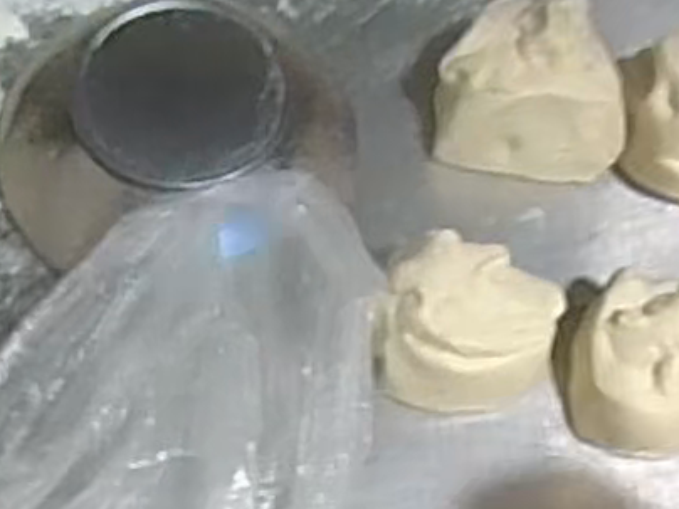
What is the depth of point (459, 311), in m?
0.553
